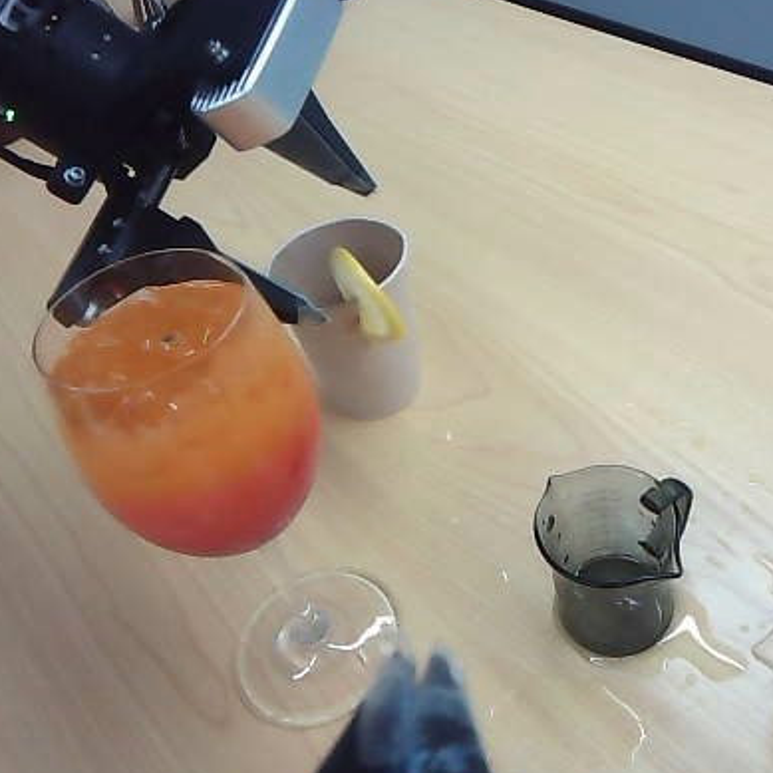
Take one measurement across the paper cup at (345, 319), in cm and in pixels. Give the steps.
Real size ≈ 11.1 cm
Edges: (335, 219), (356, 418)
Size in the image = √((356 − 335)² + (418 − 219)²) = 200 px
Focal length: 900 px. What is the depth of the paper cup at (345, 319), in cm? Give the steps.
Depth = focal length × real size / size in the image = 900 × 11.1 / 200 = 50.0 cm
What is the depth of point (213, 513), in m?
0.28
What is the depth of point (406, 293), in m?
0.47
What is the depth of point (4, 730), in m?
0.40
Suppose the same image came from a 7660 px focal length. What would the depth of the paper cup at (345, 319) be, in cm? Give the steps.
Depth = focal length × real size / size in the image = 7660 × 11.1 / 200 = 425.1 cm
